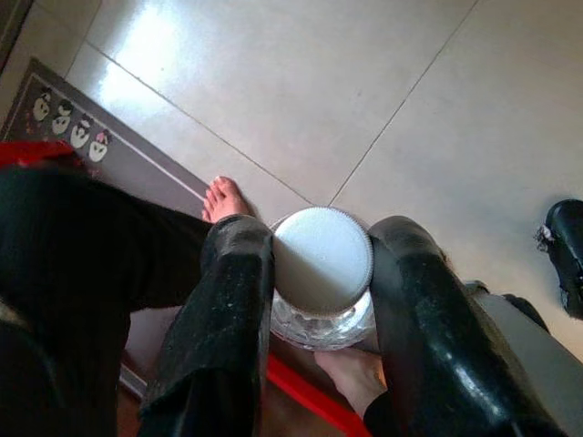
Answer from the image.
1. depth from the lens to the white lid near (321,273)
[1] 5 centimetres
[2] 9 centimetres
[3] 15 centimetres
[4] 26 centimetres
[2]
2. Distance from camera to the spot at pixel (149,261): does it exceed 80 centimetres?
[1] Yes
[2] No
[2]
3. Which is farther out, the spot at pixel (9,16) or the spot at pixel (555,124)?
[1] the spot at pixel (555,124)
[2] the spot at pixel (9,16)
[2]
